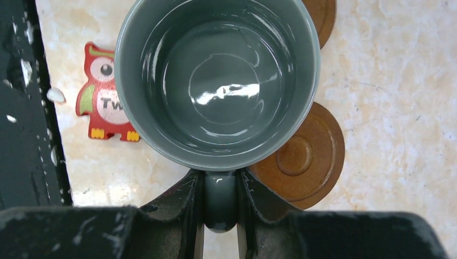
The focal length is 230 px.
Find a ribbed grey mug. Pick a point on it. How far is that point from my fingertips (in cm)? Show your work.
Where the fingertips would meet: pixel (222, 163), depth ≈ 14.9 cm
Ribbed grey mug: pixel (217, 58), depth ≈ 12.6 cm
Ahead = object depth - fingertip depth = 12.6 - 14.9 = -2.3 cm
Right of the fingertips ≈ -0.2 cm
Down from the fingertips ≈ -6.0 cm
Straight-line distance = √(ahead² + right² + down²) = √((-2.3)² + (-0.2)² + (-6.0)²) = 6.4 cm
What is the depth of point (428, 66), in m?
0.26
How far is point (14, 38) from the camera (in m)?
0.17
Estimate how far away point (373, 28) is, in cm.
23.8
